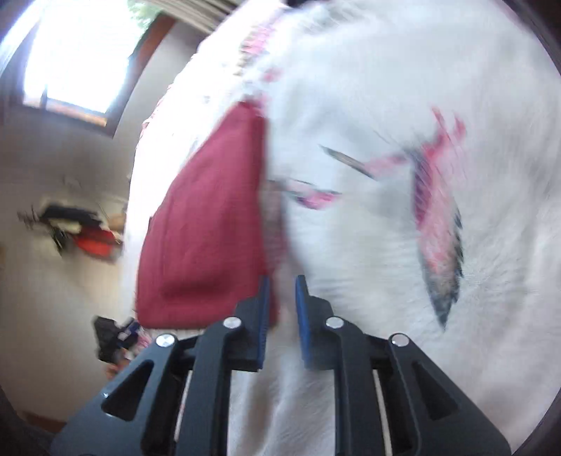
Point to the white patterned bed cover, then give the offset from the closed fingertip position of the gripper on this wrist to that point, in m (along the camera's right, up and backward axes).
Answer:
[386,105], offset (0.063, 0.113, 0.023)

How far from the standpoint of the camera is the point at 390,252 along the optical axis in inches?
3.76

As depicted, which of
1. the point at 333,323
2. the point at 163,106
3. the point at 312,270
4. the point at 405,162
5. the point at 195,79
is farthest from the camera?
the point at 163,106

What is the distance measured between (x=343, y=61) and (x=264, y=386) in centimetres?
26.4

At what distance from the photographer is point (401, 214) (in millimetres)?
95

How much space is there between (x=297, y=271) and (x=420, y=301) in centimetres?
7.5

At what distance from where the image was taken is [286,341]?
0.125m

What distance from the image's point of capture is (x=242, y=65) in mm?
295

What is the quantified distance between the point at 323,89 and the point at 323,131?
44 mm

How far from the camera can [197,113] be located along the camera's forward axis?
1.453 ft

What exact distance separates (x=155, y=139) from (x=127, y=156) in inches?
63.92

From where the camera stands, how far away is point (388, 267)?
0.309 ft

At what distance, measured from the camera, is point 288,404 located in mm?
111

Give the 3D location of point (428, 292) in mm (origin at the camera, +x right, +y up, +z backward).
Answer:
(66, -28, -78)

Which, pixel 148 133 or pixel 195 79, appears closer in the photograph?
pixel 195 79

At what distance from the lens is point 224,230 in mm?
173

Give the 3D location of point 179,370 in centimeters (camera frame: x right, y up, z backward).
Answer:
(-3.6, -4.9, -5.7)

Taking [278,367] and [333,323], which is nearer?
[333,323]
